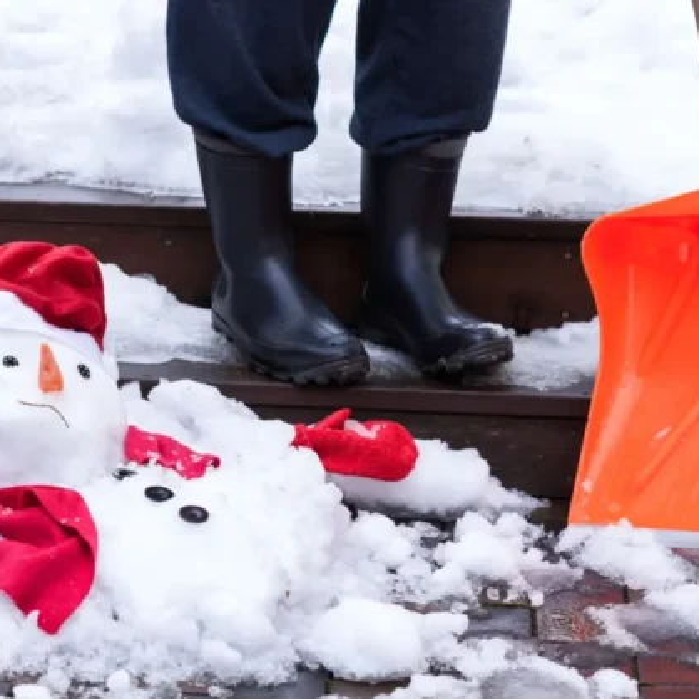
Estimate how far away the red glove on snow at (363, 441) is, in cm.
412.8
